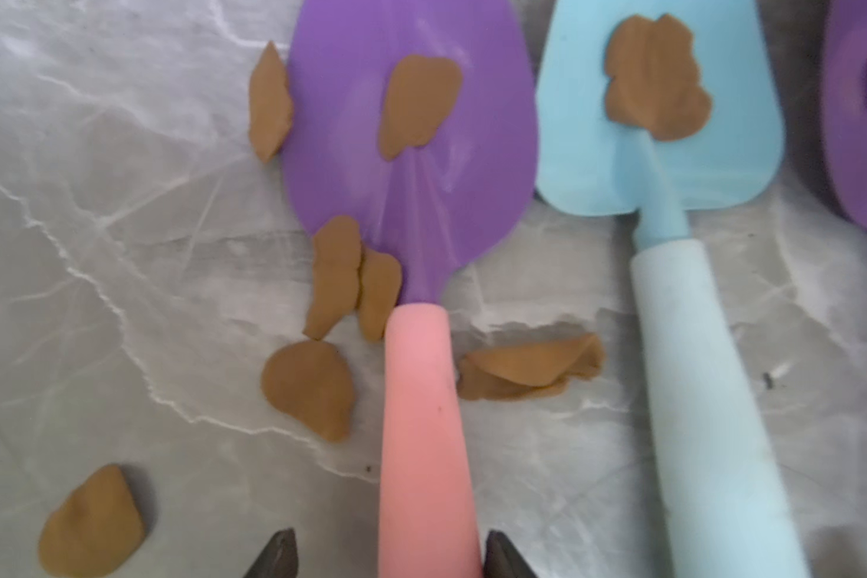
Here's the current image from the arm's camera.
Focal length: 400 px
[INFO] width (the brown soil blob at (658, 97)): 26 millimetres
